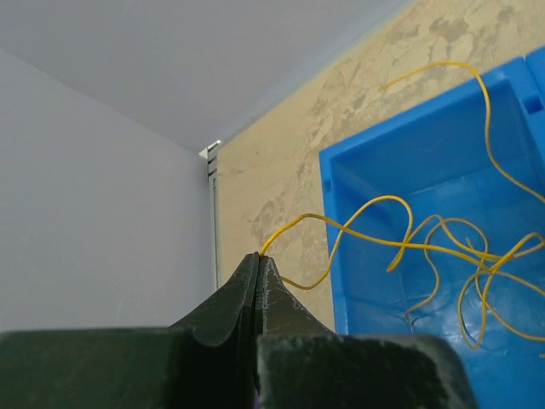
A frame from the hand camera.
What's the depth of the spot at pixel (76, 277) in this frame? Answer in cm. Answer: 40.5 cm.
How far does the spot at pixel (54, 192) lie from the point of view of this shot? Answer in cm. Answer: 42.8 cm.
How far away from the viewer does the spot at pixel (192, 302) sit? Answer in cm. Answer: 51.6 cm.
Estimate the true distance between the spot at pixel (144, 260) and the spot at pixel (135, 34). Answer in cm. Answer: 31.9 cm.
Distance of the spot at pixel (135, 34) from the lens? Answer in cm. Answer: 45.6 cm.
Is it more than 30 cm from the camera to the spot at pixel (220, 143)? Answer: Yes.
